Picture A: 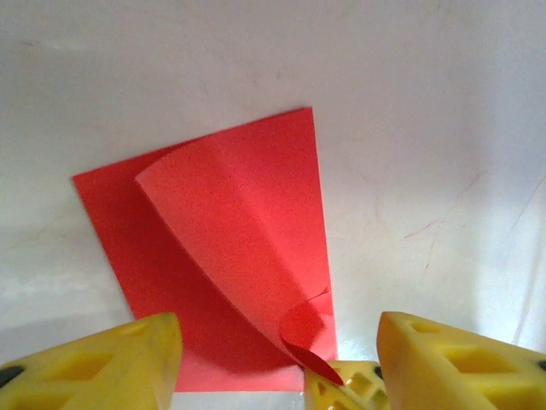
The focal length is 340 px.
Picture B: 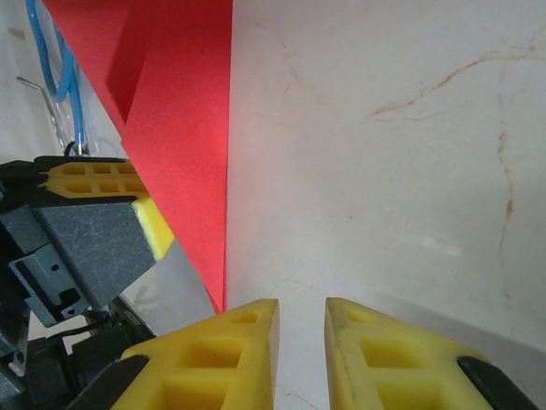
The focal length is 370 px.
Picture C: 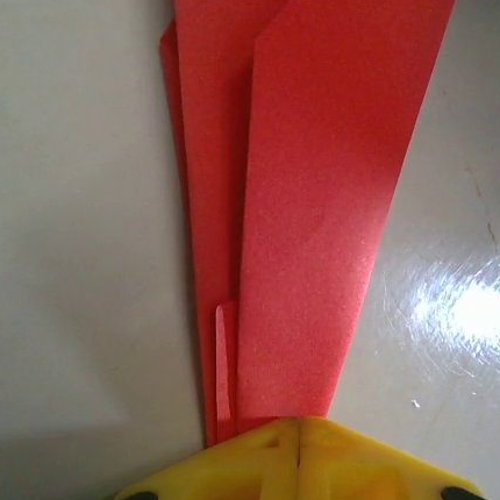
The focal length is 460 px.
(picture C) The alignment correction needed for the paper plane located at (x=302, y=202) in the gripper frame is 0 millimeters to the right and 49 millimeters up.
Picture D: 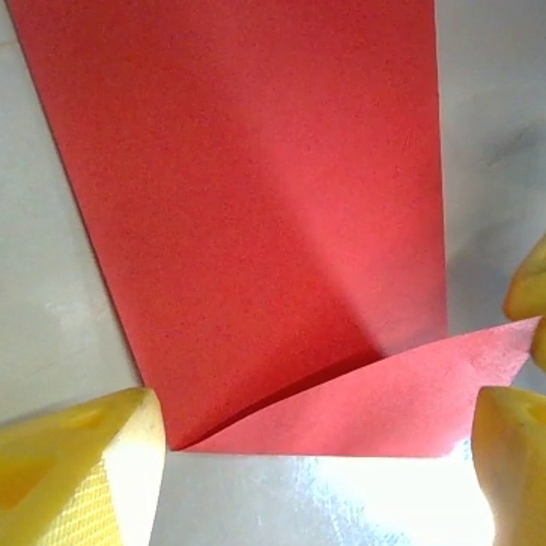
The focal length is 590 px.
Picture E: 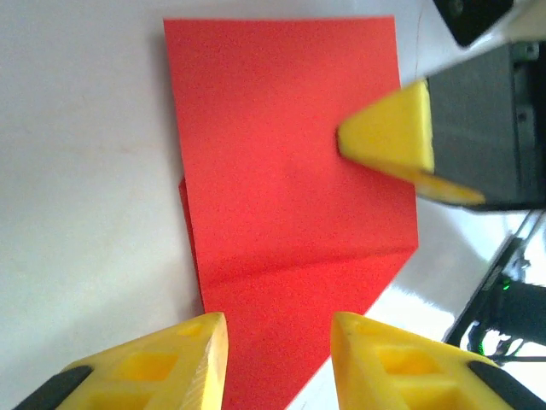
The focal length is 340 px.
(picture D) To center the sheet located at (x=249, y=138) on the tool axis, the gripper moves 13 millimeters to the left and 33 millimeters up.
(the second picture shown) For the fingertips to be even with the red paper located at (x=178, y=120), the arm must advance 82 millimeters.
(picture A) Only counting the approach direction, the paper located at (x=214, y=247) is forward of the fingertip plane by 51 millimeters.
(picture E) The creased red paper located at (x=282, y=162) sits 71 millimeters from the gripper's fingertips.
